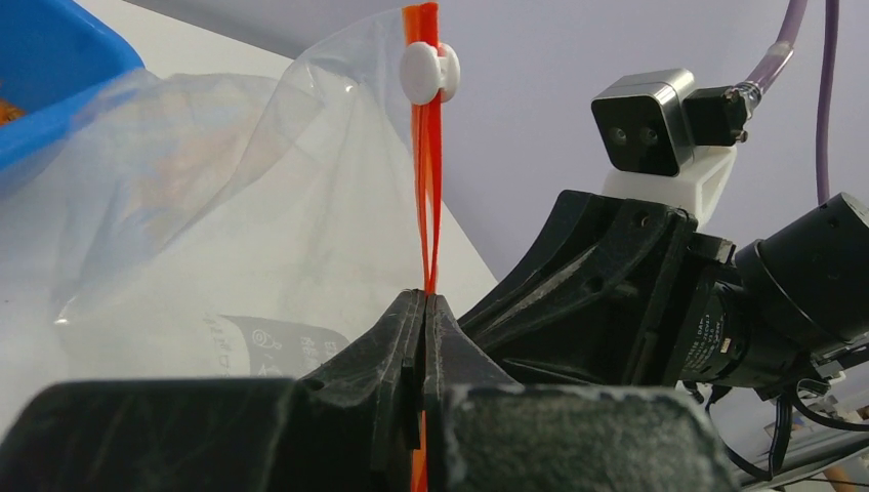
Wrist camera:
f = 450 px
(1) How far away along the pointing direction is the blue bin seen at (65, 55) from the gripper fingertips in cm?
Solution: 22.4 centimeters
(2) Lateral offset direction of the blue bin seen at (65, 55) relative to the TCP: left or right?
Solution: left
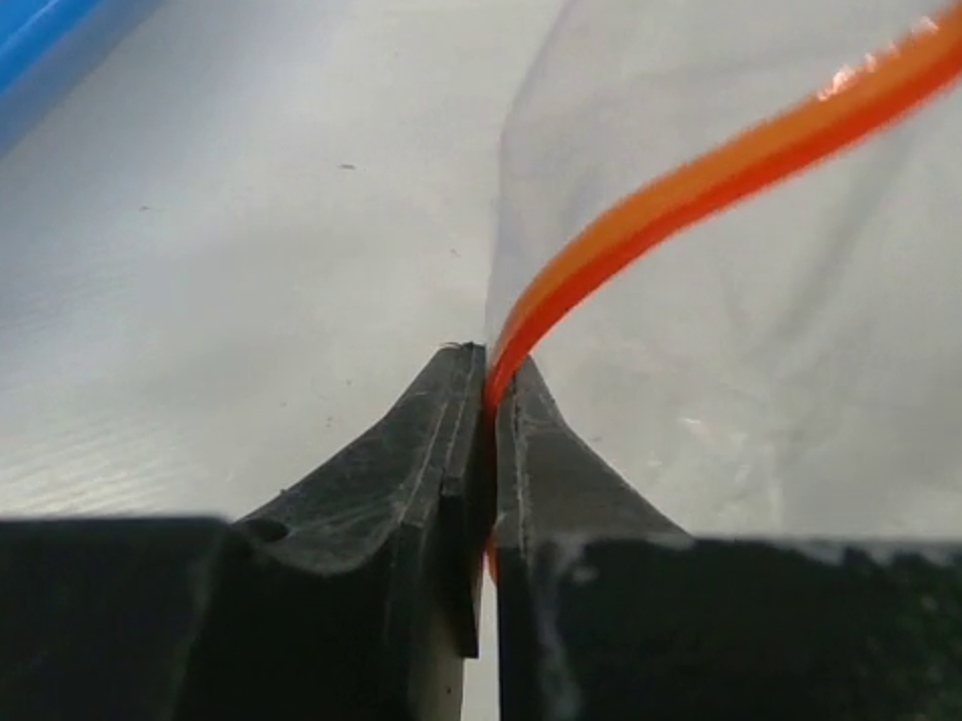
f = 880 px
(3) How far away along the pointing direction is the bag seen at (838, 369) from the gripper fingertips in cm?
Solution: 18.8 centimeters
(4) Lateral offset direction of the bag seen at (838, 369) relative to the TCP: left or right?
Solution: right
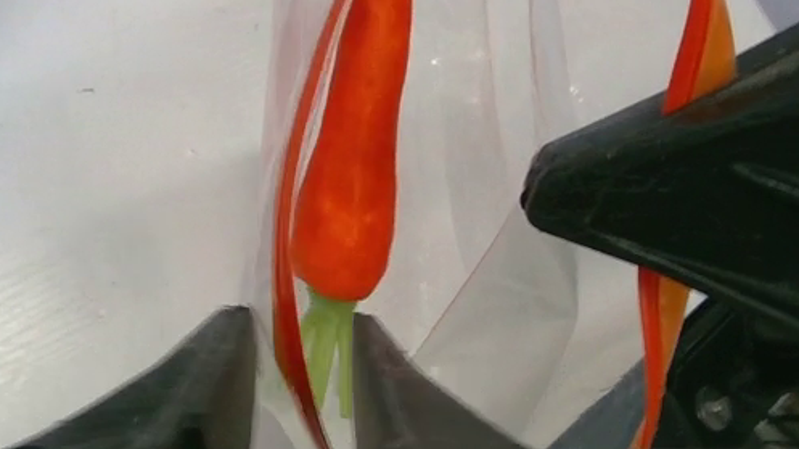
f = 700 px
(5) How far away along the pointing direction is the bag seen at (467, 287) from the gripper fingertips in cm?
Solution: 16.5 centimeters
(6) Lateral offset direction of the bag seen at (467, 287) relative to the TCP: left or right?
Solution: right
